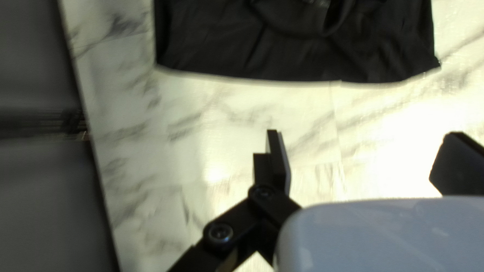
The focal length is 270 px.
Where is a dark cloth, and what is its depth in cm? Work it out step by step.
Position in the image: (353, 41)
Opposite edges: (156, 41), (433, 41)
Size in pixels = 433 - 156 = 277 px
Real size: about 47.5 cm
Distance from the camera = focal length * real size / size in pixels = 270 * 47.5 / 277 = 46.3 cm
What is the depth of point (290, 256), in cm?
6.6
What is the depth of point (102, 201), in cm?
55.5
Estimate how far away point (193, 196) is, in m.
0.526
